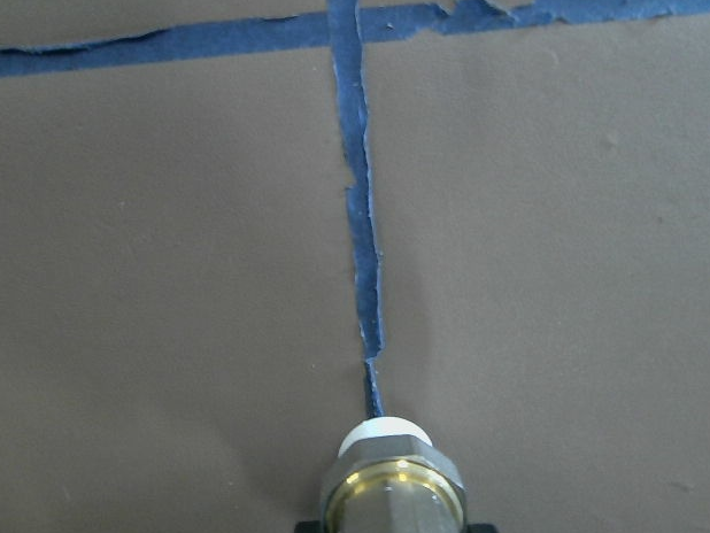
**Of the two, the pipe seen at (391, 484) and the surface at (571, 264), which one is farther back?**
surface at (571, 264)

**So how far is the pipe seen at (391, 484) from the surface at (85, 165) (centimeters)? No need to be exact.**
13

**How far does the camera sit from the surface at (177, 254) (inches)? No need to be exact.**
7

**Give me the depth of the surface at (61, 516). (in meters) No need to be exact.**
0.19

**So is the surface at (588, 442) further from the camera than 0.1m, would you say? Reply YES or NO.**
YES

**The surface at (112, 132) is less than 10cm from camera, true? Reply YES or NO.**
NO

